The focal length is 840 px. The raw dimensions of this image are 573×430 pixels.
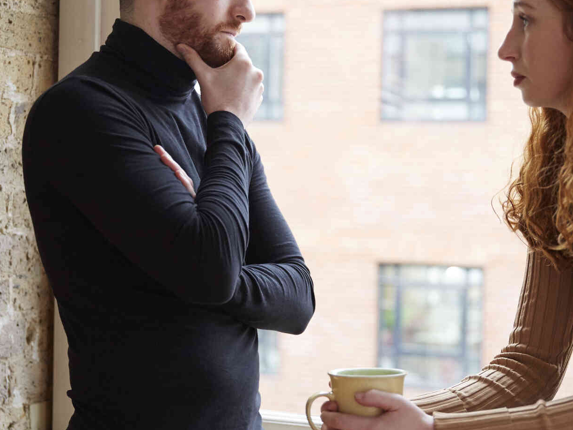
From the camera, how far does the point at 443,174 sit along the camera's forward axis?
9122 millimetres

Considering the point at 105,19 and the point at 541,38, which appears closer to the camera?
the point at 541,38

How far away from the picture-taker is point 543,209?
1385mm

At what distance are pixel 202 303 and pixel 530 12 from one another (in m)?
0.65

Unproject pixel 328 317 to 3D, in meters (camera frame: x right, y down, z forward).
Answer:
(0.48, 1.14, 9.50)

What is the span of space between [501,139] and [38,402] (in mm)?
7413

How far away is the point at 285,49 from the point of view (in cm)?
953

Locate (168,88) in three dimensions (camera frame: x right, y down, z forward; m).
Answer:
(-0.21, -0.22, 1.48)

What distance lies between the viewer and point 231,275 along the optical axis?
49.0 inches

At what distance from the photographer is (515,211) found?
1444 mm

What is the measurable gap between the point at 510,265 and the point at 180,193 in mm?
7902

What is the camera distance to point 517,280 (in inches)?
342

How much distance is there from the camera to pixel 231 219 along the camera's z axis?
1.25 metres

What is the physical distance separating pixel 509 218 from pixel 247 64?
528 mm

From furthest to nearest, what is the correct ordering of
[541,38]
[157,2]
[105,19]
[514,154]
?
[514,154] > [105,19] > [157,2] > [541,38]

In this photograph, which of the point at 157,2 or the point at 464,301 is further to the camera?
the point at 464,301

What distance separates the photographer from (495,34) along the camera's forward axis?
894 cm

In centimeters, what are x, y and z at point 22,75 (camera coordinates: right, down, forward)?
(-61, -33, 200)

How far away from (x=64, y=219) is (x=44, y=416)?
953mm

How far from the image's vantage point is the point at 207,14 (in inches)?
57.8

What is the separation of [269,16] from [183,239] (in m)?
8.73

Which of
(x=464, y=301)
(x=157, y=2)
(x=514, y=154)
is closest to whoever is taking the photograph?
(x=157, y=2)

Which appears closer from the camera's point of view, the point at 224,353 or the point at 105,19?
the point at 224,353
